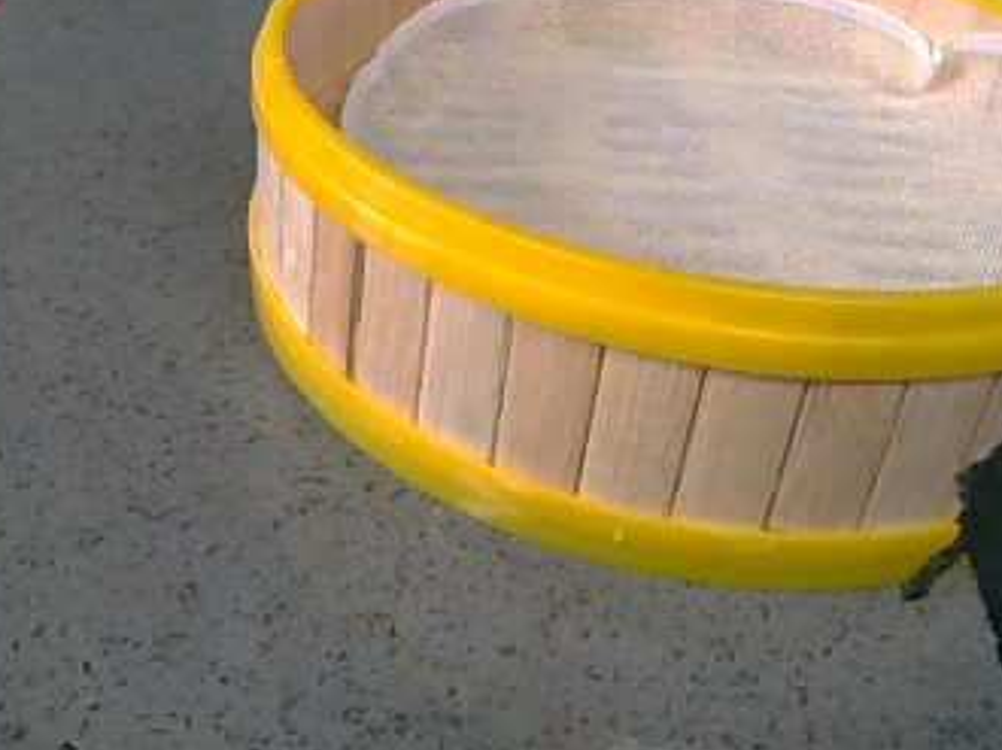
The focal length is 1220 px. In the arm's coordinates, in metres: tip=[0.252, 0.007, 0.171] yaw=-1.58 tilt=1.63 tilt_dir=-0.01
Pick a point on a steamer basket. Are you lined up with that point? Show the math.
Steamer basket: at (633, 414)
Spot straight below the gripper: below the picture
Gap right in the picture ≈ 0.045 m
Gap up in the picture ≈ 0.100 m
Picture right, in the arm's axes = (cos(yaw), sin(yaw)) = (cos(-1.58), sin(-1.58)) = (-0.009, -1.000)
Picture up, in the arm's axes = (-sin(yaw), cos(yaw)) = (1.000, -0.009)
Move = gap right × picture right + gap up × picture up = 0.045 × (-0.009, -1.000) + 0.100 × (1.000, -0.009) = (0.100, -0.046) m
Target = tip + move = (0.252, 0.007) + (0.100, -0.046) = (0.352, -0.039) m
Distance to move = √(0.100² + (-0.046)²) = 0.110 m
Lined up (within 0.02 m)? 0.110 ≥ 0.02, so no
